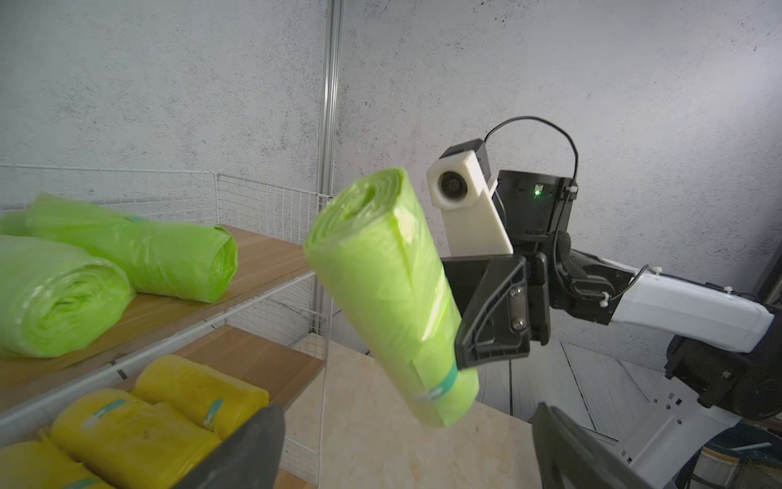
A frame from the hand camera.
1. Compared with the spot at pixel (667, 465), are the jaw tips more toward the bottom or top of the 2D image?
top
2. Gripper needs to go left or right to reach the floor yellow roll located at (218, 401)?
left
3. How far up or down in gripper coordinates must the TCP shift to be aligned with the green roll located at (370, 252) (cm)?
up 4.6
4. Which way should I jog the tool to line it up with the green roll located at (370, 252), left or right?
left
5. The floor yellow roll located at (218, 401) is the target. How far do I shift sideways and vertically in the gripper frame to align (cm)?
left 18.0, down 15.1
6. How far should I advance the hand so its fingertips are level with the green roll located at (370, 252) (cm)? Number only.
2.6
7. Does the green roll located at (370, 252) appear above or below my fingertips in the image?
above
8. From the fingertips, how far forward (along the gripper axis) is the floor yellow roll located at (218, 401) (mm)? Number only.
120
